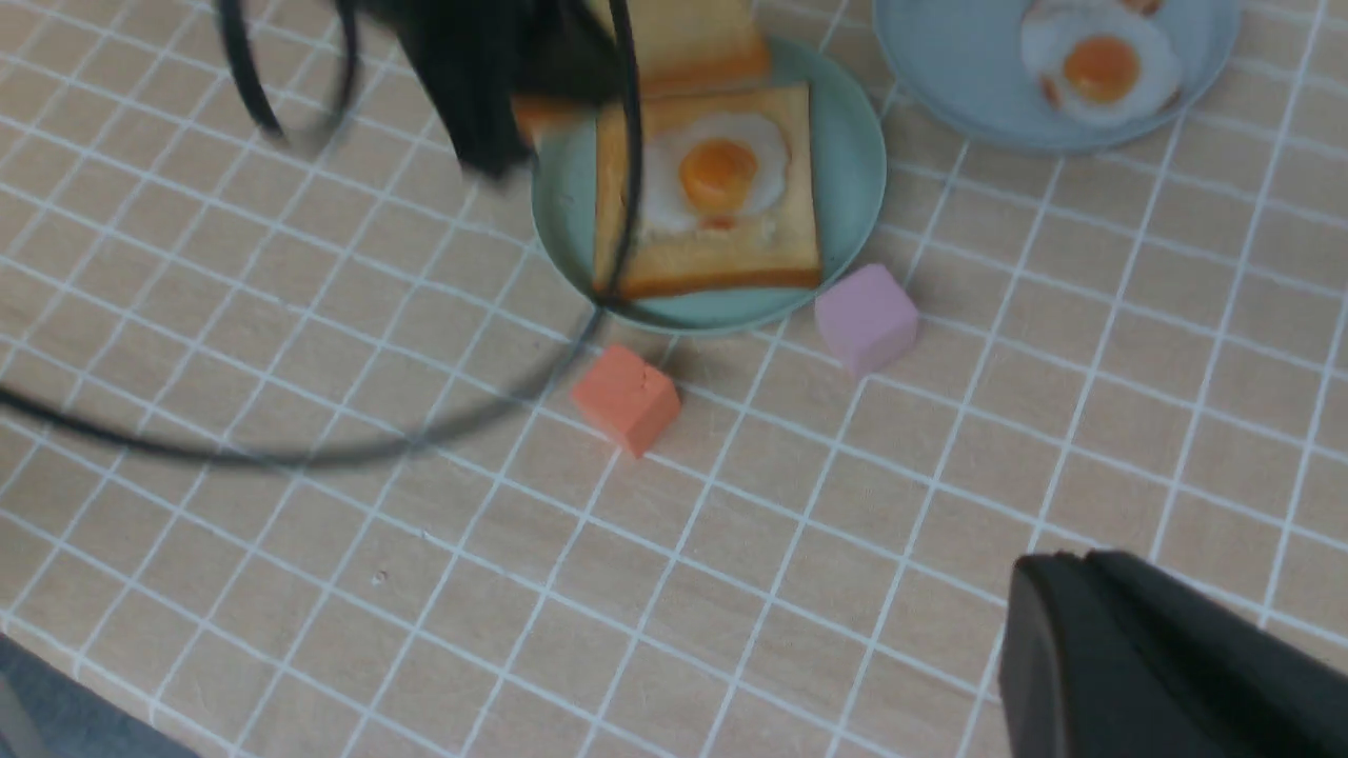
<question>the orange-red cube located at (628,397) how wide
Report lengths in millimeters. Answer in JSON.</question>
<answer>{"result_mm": 46}</answer>
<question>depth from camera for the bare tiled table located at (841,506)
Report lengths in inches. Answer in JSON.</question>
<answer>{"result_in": 17.4}</answer>
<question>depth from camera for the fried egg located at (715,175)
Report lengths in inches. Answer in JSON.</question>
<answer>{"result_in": 19.1}</answer>
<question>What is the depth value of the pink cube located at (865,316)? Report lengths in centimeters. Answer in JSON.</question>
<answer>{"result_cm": 43.9}</answer>
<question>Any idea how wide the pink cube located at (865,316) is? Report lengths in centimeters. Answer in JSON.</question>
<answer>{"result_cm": 4.3}</answer>
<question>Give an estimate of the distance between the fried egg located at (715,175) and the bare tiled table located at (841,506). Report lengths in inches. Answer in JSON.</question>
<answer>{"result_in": 7.0}</answer>
